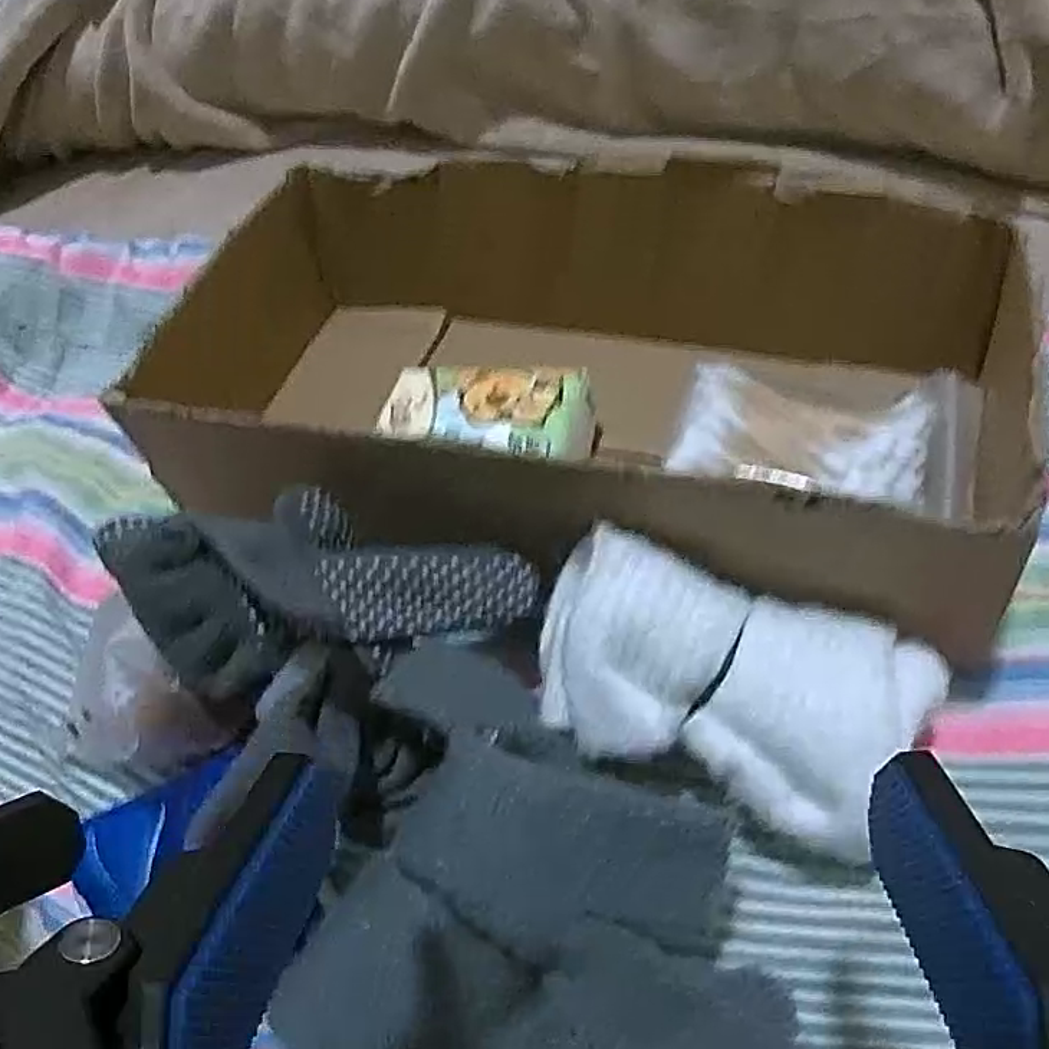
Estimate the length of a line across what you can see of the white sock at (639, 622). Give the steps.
Actual size ~ 4.5 cm
Edges: (576, 738), (675, 556)
Size in pixels = sqrt((675 - 576)**2 + (738 - 556)**2) = 207 px
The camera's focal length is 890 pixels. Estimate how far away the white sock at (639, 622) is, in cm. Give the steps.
Depth = focal length * actual size / size in pixels = 890 * 4.5 / 207 = 19.3 cm
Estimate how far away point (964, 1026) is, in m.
0.08
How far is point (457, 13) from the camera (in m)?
0.41
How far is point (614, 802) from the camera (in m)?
0.17
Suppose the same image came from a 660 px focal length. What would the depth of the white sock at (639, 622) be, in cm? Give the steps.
Depth = focal length * actual size / size in pixels = 660 * 4.5 / 207 = 14.3 cm
